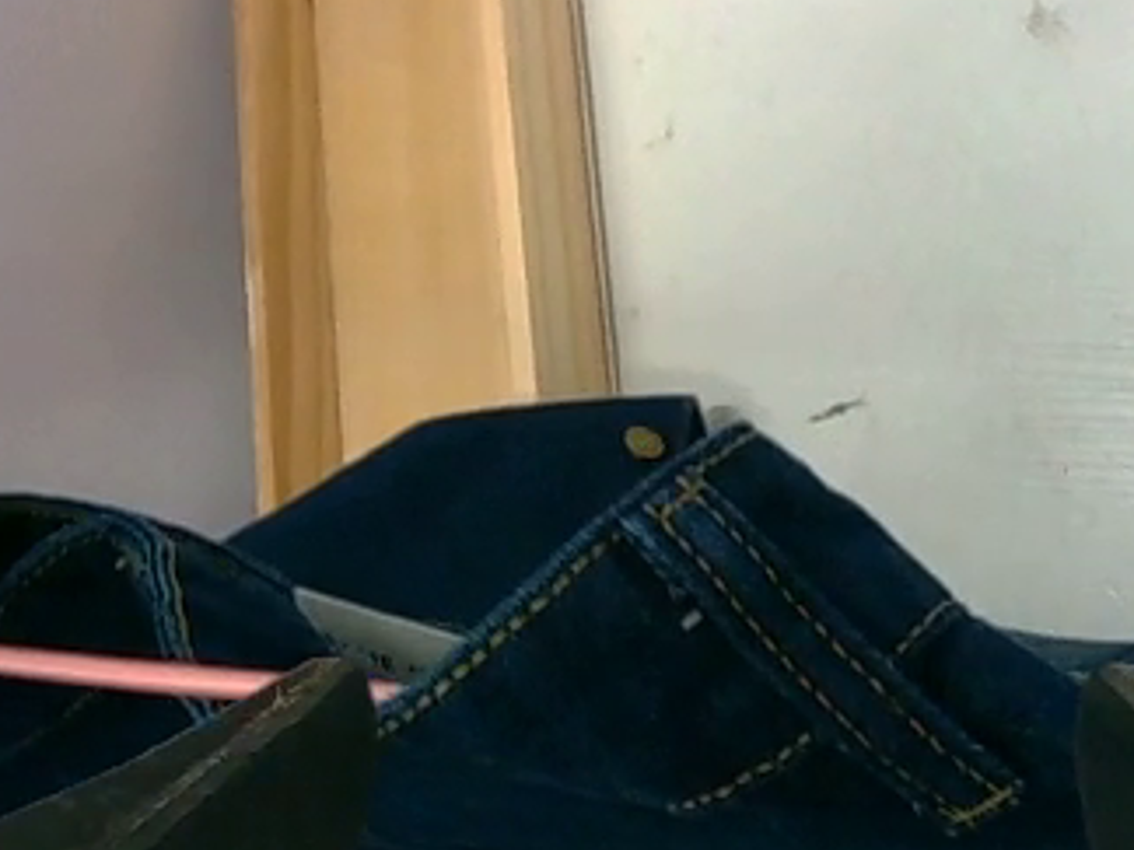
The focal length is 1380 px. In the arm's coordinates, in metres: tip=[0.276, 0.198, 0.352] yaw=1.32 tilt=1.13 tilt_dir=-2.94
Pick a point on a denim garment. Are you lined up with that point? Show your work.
Denim garment: pixel (712, 729)
Where the gripper would land, going straight down: (866, 665)
Gap right in the image ≈ -0.019 m
Gap up in the image ≈ -0.008 m
Image right, in the arm's axes = (cos(yaw), sin(yaw)) = (cos(1.32), sin(1.32)) = (0.248, 0.969)
Image up, in the arm's axes = (-sin(yaw), cos(yaw)) = (-0.969, 0.248)
Move = gap right × image right + gap up × image up = -0.019 × (0.248, 0.969) + (-0.008) × (-0.969, 0.248) = (0.003, -0.020) m
New position = tip + move = (0.276, 0.198) + (0.003, -0.020) = (0.279, 0.178) m
Distance to move = √(0.003² + (-0.020)²) = 0.02022 m
Lined up (within 0.02 m)? 0.02022 ≥ 0.02, so no
